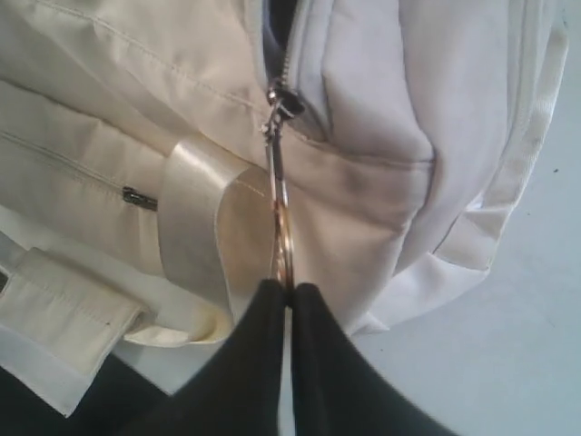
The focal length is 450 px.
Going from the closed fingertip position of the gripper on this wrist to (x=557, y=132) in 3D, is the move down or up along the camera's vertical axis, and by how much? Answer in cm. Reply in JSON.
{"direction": "up", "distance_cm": 7.9}

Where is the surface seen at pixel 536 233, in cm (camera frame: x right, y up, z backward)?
(16.6, -2.3, -30.4)

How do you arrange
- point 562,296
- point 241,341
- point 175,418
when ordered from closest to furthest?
point 175,418, point 241,341, point 562,296

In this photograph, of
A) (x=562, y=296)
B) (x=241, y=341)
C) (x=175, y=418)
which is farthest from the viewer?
(x=562, y=296)

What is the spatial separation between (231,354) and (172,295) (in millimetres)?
265

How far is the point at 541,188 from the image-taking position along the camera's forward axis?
1.022 feet

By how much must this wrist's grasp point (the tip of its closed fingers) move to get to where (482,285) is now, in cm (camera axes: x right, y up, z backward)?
(13.0, -2.6, -18.2)

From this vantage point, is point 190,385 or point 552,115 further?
point 552,115

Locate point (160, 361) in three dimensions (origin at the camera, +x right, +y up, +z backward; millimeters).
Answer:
(-95, -120, -331)

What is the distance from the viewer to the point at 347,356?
8.2 cm

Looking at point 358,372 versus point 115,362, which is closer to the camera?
point 358,372

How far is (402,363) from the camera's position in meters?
0.299

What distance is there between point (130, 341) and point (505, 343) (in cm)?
25.4

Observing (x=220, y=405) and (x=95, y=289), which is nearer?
(x=220, y=405)

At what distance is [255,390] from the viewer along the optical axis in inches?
2.76

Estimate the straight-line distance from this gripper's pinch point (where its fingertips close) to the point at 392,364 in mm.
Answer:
208

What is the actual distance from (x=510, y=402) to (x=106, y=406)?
0.911ft

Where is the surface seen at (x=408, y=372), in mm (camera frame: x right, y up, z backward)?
(78, -114, -297)

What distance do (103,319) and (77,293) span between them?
31 millimetres

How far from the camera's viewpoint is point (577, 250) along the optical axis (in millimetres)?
297

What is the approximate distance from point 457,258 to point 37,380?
0.306 metres

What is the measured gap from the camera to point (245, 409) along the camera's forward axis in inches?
2.53

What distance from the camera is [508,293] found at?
0.298 meters

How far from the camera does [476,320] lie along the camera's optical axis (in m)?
0.298

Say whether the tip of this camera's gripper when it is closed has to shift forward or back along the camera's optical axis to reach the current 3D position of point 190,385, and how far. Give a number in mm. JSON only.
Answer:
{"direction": "back", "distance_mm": 49}

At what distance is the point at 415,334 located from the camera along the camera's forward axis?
302mm

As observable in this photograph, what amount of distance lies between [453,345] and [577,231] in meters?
0.113
